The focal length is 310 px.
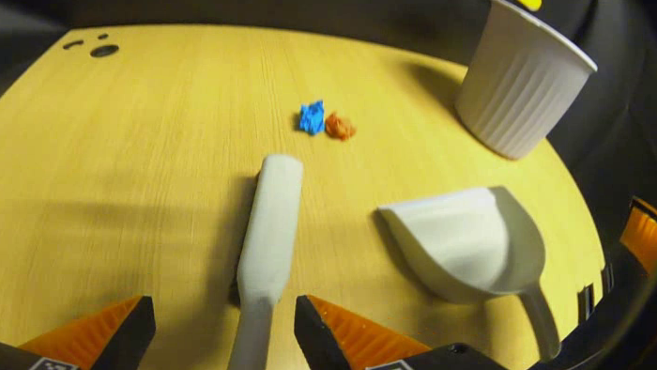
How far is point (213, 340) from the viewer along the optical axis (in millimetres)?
183

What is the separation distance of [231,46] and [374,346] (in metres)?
0.52

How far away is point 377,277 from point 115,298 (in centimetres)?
22.3

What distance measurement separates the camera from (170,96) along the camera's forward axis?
0.32 meters

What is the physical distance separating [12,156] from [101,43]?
31.5 cm

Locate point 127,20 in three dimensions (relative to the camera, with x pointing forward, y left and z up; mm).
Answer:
(401, 359, 372)

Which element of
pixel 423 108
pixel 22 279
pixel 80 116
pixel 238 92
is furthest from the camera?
pixel 423 108

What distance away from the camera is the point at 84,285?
0.16 meters

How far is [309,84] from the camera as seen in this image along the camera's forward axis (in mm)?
432

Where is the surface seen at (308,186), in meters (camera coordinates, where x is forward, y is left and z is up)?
(0.306, 0.020, -0.002)

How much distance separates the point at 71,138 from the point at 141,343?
0.904 feet

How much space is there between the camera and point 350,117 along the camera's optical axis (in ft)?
1.33

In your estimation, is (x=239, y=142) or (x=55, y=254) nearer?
(x=55, y=254)

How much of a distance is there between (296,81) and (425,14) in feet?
1.22

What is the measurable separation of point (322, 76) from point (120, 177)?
1.158ft

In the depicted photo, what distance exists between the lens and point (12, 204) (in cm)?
16.5

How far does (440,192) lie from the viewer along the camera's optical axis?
1.222 ft

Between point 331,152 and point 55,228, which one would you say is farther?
point 331,152

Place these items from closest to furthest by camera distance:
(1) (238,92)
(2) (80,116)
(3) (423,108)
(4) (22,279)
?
(4) (22,279) → (2) (80,116) → (1) (238,92) → (3) (423,108)

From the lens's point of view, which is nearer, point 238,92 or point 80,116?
point 80,116

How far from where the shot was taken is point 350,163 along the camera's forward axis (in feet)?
1.14

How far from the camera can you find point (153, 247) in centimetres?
20.8

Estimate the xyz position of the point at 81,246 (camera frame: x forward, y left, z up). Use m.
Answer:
(0.180, 0.196, -0.064)
